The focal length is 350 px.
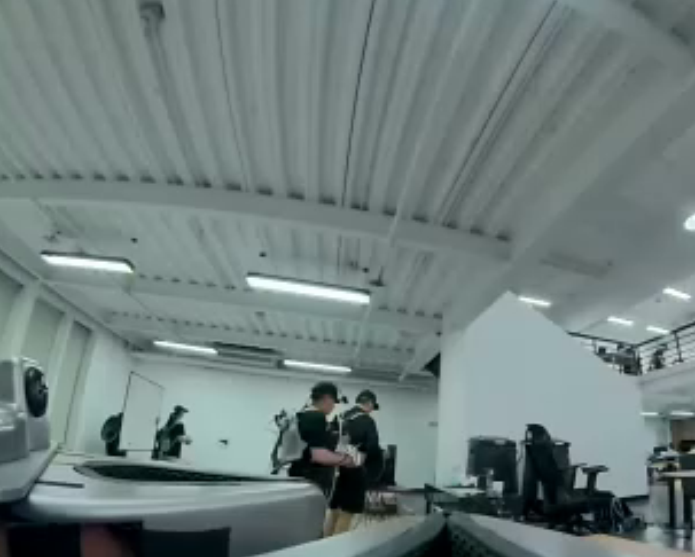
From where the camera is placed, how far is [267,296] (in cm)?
444.8

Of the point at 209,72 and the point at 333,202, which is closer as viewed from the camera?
the point at 209,72

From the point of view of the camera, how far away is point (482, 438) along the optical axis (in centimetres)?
345.5

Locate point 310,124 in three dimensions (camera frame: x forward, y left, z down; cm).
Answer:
(213.0, 24.5, -92.3)

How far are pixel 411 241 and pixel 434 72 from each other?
1.260 metres

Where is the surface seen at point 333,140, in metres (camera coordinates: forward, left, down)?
(2.213, 0.108, -0.859)

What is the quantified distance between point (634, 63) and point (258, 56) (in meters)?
1.865

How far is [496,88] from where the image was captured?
1.634 metres

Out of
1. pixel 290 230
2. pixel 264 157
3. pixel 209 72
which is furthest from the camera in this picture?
pixel 290 230

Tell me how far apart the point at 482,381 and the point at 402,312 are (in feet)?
4.489

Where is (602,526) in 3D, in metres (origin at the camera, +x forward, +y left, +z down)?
(2.180, -2.373, 2.398)

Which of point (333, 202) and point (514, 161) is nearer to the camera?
point (514, 161)

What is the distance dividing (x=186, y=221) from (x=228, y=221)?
0.412 m

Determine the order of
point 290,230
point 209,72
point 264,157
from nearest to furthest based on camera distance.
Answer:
point 209,72 < point 264,157 < point 290,230

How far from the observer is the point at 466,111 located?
71.18 inches

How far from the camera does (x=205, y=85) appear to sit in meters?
1.973

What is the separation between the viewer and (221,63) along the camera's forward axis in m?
1.828

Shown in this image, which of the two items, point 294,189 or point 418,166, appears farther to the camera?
point 294,189

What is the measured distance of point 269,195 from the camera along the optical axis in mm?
2732

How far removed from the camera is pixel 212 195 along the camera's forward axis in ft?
8.901

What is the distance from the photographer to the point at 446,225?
2725 millimetres

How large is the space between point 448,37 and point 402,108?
482 mm

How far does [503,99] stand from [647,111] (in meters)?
0.749
